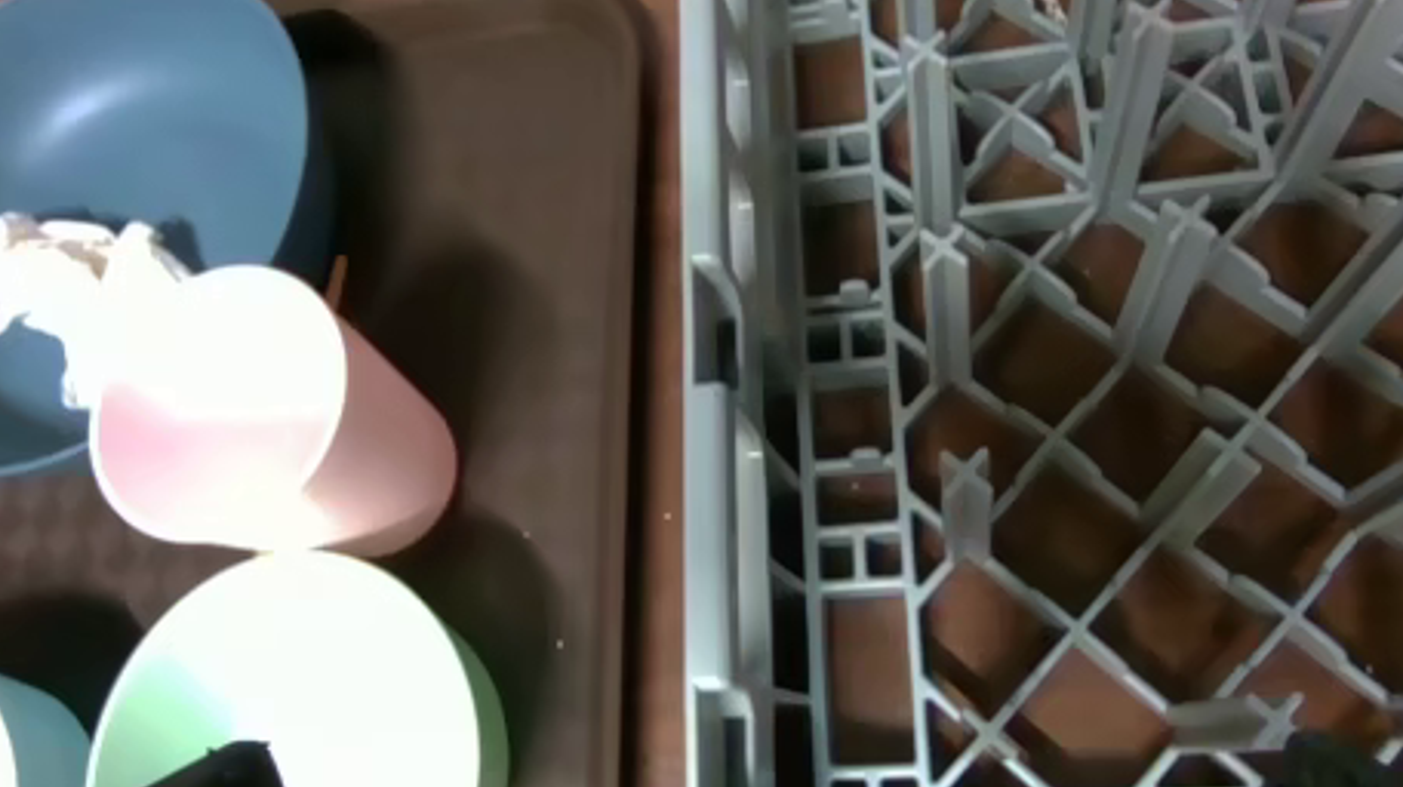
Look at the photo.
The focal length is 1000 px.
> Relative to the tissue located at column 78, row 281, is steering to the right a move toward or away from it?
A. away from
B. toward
A.
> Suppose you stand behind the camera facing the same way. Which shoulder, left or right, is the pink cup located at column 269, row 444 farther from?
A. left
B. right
B.
